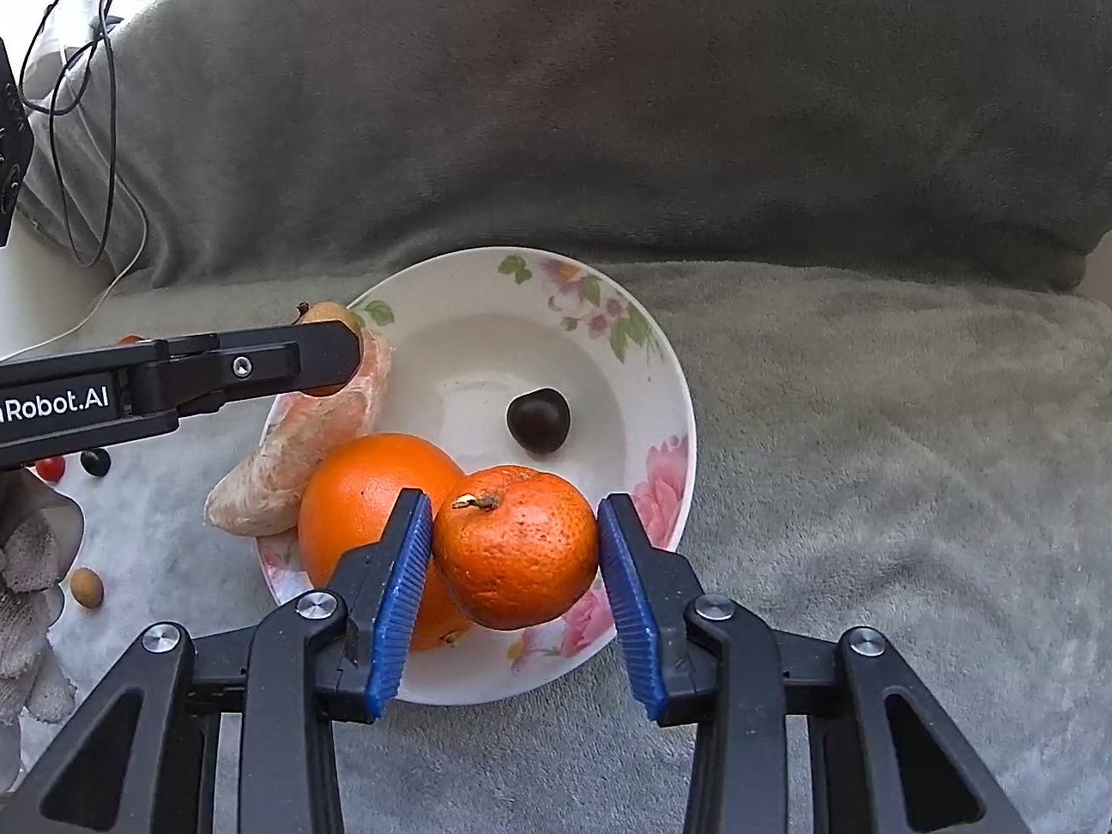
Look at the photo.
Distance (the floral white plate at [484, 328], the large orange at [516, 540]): 13.1 centimeters.
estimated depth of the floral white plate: 22.4 centimeters.
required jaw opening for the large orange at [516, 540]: 3.5 centimeters.
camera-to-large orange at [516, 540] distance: 10.5 centimeters.
